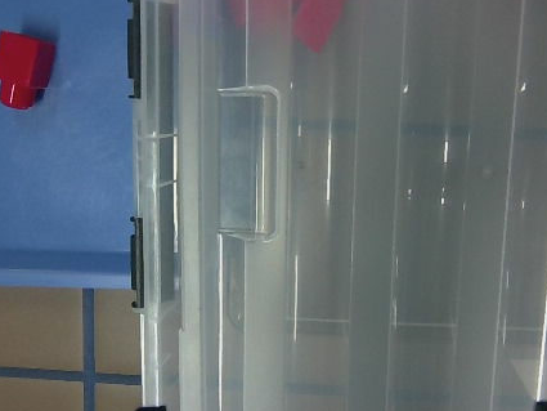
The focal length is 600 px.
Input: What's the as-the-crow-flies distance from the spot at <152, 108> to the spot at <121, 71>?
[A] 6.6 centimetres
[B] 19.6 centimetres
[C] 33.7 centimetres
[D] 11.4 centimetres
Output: B
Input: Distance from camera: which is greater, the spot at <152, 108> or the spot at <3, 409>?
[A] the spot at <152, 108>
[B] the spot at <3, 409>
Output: B
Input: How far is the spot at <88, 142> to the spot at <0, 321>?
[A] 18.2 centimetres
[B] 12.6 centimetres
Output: A
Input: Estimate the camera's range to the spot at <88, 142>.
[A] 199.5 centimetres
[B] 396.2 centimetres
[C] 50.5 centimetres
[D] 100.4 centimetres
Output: C
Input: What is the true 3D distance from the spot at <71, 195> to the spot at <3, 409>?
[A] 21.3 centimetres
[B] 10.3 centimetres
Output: A
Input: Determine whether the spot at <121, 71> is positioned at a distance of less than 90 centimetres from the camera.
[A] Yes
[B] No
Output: A
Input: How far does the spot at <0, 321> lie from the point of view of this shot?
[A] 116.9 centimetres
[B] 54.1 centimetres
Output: B
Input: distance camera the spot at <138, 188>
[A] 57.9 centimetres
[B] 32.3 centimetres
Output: B
